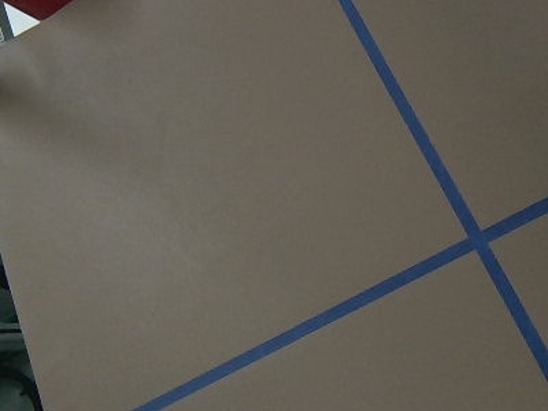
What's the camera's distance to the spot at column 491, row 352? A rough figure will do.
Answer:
17 inches or so.
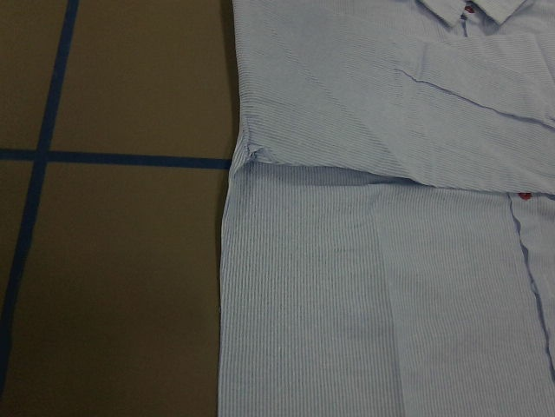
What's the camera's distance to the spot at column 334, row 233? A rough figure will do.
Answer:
13 inches or so.
